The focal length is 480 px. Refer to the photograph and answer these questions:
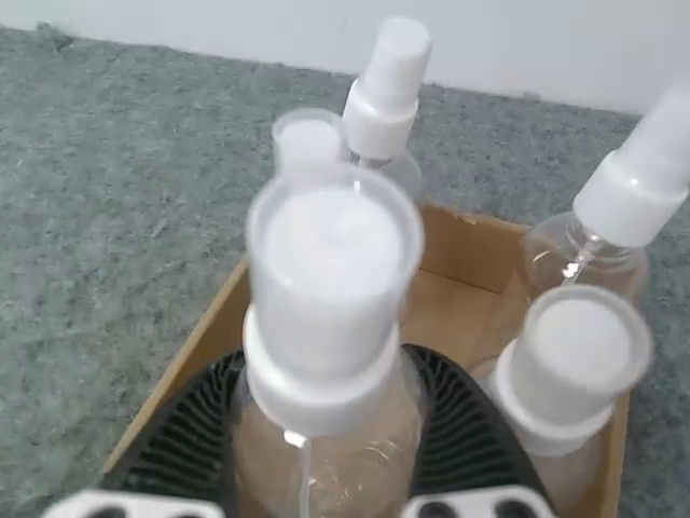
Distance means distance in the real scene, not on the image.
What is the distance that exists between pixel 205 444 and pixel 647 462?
0.817ft

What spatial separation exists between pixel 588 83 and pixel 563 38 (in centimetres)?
4.9

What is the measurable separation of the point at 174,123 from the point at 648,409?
41.3cm

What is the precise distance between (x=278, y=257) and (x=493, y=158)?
1.212 ft

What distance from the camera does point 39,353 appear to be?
0.29 metres

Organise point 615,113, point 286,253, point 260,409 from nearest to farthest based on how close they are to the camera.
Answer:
point 286,253 < point 260,409 < point 615,113

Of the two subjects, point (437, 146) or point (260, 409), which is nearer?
point (260, 409)

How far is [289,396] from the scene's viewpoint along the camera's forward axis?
8.5 centimetres

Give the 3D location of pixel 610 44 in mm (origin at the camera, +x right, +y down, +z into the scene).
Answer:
(205, -173, 390)

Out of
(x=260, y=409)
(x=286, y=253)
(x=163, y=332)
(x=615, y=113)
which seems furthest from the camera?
(x=615, y=113)

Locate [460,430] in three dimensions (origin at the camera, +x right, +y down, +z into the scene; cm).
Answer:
(2.1, 3.3, 9.4)

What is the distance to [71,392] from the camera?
27.8cm

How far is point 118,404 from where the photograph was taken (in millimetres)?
274

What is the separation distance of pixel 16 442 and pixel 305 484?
0.24 meters

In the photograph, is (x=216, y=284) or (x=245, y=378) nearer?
(x=245, y=378)

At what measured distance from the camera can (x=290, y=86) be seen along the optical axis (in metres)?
0.45

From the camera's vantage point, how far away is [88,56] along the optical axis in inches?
19.00

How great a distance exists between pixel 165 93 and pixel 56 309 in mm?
233

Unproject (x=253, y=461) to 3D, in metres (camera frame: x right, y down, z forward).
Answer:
(-0.021, 0.041, 0.100)

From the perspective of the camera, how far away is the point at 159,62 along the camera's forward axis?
0.47 metres

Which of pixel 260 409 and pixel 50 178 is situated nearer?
pixel 260 409

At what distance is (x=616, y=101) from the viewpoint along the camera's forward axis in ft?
1.40

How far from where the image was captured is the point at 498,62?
420mm
